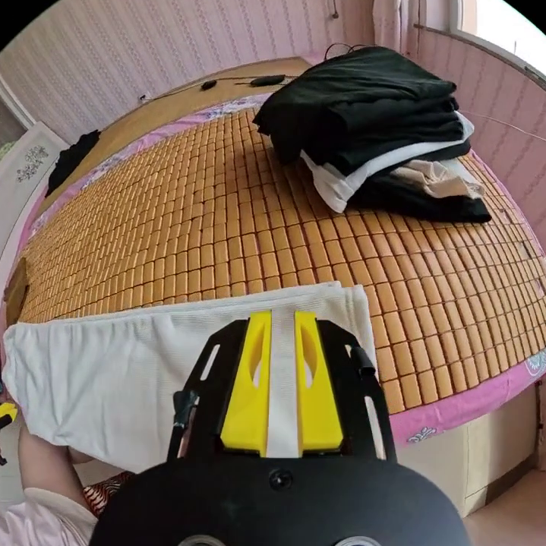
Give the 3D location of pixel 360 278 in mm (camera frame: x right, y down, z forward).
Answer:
(105, 4, 244)

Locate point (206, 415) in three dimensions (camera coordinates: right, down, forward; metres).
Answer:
(-0.023, 0.046, 0.058)

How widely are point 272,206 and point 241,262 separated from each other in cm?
10.5

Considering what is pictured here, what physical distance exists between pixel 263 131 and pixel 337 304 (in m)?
0.352

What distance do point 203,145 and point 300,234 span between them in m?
0.393

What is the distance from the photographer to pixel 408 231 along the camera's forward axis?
0.869ft

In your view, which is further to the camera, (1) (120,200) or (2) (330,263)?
(1) (120,200)

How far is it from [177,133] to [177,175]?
281mm

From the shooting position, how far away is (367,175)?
0.243 m

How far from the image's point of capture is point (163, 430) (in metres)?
0.192

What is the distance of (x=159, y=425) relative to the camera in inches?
7.69

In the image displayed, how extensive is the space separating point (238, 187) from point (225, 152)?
6.09 inches

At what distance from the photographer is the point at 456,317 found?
0.199m

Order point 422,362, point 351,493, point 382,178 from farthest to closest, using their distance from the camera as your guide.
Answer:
point 382,178, point 422,362, point 351,493

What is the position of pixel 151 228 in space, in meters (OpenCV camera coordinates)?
(-0.229, -0.092, 0.369)

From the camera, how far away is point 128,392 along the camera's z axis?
22.0 centimetres

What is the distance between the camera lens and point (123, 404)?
212 millimetres

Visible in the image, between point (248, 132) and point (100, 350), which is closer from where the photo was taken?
point (100, 350)

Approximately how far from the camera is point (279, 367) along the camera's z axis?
205 mm

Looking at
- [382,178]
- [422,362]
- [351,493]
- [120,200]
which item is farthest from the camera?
[120,200]

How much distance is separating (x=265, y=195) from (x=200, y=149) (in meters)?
0.274

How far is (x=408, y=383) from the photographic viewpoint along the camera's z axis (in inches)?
6.99

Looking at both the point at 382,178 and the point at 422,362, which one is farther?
the point at 382,178
